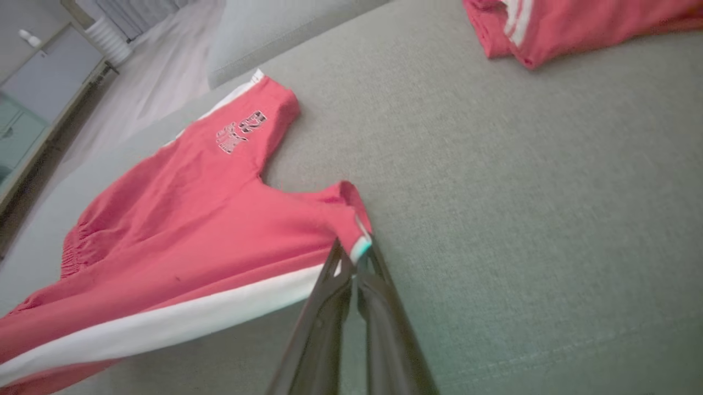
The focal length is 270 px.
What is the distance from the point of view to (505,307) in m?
0.163

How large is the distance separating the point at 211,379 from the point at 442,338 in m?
0.183

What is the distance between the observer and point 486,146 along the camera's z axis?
0.207 meters

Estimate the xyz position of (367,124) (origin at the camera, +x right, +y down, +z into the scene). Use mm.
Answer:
(14, -90, 254)

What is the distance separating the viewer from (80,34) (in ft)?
7.231

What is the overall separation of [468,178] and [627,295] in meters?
0.114

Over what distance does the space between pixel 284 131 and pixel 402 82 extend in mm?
131

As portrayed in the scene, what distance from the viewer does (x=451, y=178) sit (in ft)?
0.673

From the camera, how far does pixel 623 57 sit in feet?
0.663

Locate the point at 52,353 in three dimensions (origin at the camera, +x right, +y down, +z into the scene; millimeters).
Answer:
(-174, 78, 147)

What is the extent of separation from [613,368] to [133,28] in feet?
15.537

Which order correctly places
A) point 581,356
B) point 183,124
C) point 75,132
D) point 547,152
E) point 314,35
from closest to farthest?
point 581,356 → point 547,152 → point 183,124 → point 314,35 → point 75,132

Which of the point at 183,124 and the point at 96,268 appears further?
the point at 183,124

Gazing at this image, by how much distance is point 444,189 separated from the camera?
203 mm

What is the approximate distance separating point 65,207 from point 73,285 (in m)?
0.332

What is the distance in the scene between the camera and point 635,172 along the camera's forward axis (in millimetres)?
165

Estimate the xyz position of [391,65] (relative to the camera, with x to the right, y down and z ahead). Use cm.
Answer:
(4.2, -16.5, 28.7)

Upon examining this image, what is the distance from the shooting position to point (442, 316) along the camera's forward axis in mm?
173

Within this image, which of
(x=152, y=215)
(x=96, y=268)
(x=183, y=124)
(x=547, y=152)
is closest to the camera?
(x=547, y=152)

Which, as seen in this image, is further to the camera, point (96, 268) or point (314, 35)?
point (314, 35)

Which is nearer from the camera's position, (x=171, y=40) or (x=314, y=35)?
(x=314, y=35)

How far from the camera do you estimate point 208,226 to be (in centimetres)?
23.9

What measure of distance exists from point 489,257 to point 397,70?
21.1 cm
